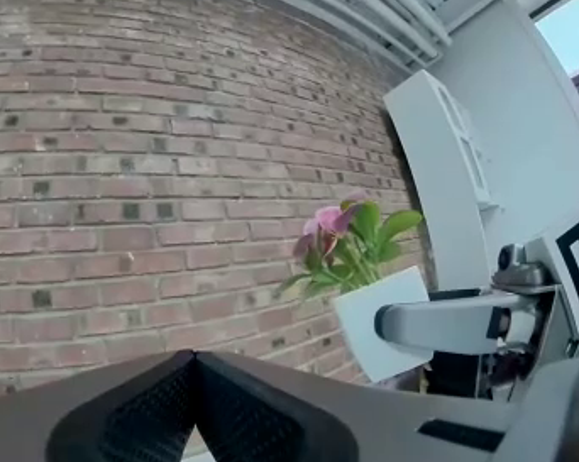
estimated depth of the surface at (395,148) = 1.399 m
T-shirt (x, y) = not in this picture
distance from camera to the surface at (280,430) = 0.060 m
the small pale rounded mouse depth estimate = not in view
